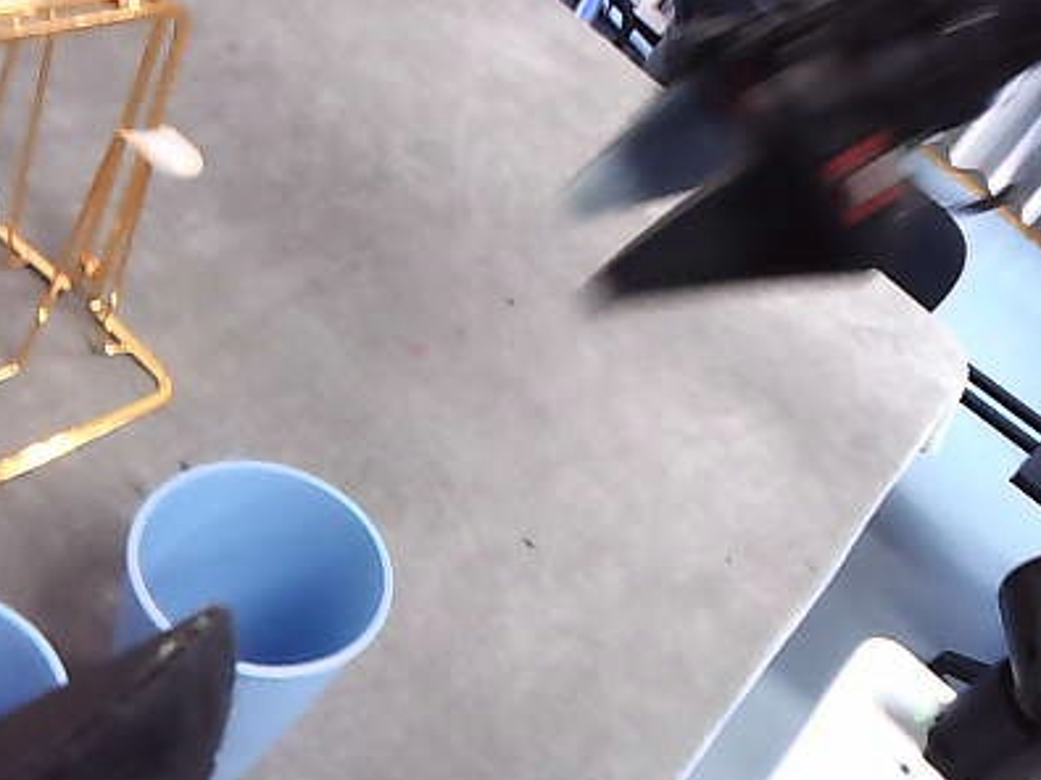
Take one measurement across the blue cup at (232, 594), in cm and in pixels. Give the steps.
Physical size: about 8.1 cm
Endpoints: (141, 507), (325, 683)
Apparent size = sqrt((325 - 141)^2 + (683 - 507)^2) = 255 px
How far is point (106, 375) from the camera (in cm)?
54.0
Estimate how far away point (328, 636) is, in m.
0.427
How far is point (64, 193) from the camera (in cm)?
60.2
